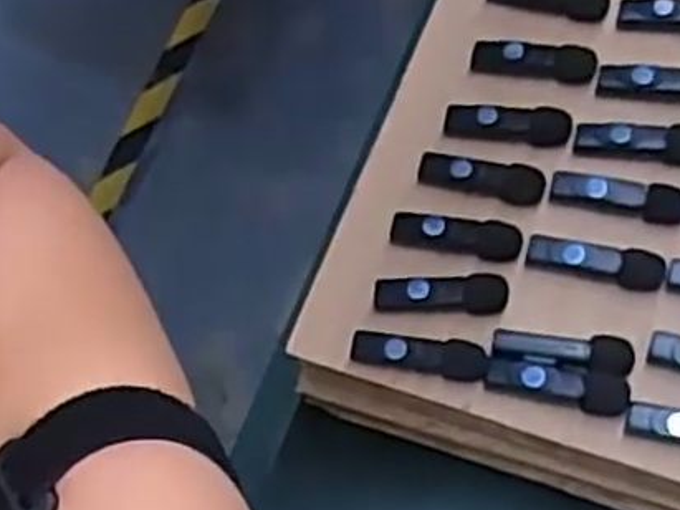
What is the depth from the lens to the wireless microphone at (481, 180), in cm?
56.5
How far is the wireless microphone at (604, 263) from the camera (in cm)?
53.4
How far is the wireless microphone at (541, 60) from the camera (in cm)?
58.7
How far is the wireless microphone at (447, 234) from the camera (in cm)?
55.2
